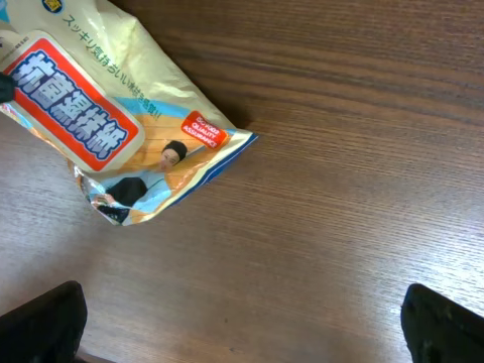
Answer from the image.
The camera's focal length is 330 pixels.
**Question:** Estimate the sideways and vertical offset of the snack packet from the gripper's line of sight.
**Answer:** left 94mm, up 26mm

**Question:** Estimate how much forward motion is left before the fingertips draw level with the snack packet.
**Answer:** 157mm

